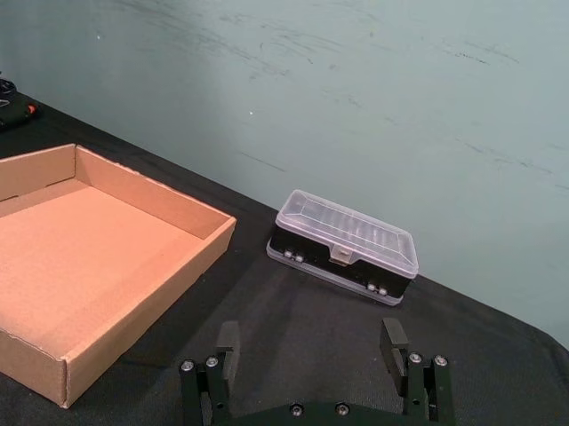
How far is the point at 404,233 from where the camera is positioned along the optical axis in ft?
1.380

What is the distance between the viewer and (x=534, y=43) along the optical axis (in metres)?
0.527

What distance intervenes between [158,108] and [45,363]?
0.713 metres

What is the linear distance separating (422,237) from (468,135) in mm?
210

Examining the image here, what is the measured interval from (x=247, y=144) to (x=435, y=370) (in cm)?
67.1

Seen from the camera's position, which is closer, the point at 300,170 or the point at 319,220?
the point at 319,220

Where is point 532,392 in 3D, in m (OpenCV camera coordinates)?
(0.235, 0.170, 0.329)

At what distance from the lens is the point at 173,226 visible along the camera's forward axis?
1.220ft

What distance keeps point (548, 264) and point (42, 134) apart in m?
0.842

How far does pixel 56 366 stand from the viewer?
0.176 meters

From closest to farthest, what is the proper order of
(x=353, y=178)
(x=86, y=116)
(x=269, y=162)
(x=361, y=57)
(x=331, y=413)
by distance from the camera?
(x=331, y=413) → (x=361, y=57) → (x=353, y=178) → (x=269, y=162) → (x=86, y=116)

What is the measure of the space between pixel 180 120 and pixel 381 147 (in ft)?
1.456

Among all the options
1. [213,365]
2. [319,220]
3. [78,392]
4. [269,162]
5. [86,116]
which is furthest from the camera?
[86,116]

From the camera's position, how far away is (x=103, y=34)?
30.50 inches

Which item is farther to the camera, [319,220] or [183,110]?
[183,110]

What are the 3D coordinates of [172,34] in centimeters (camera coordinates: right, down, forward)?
(-23.2, -37.3, 72.0)

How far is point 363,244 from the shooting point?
1.217 feet

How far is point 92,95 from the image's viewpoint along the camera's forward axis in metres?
0.845

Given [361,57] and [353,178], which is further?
[353,178]

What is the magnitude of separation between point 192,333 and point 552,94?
0.627 metres

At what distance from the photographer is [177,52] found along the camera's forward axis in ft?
2.399

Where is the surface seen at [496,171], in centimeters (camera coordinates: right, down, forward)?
(37.1, -7.4, 60.7)

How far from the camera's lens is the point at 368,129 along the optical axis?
656 mm
